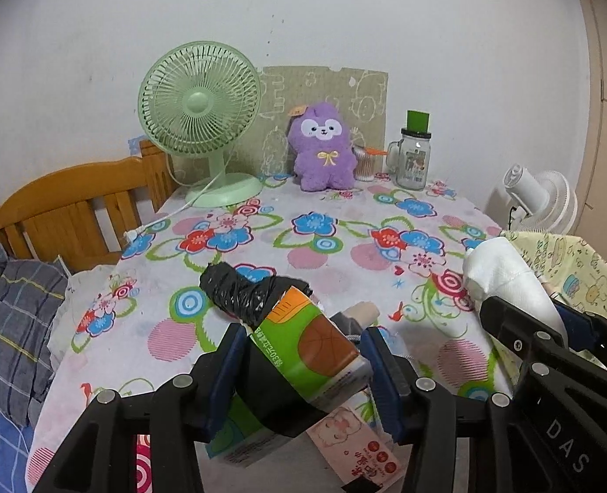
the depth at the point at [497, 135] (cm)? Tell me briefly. The distance between the lens and the point at [497, 135] is 66.4 centimetres.
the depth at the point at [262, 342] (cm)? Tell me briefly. The distance between the lens and the point at [262, 342] is 10.2 centimetres.
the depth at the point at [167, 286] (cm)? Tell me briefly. The distance between the lens and the point at [167, 286] is 31.0 centimetres.
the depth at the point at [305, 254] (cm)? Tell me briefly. The distance between the lens and the point at [305, 254] is 36.7 centimetres.
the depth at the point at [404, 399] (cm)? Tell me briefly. The distance between the lens and the point at [404, 399] is 6.6 centimetres.
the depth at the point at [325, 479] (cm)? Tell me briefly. The distance between the lens and the point at [325, 479] is 13.3 centimetres.
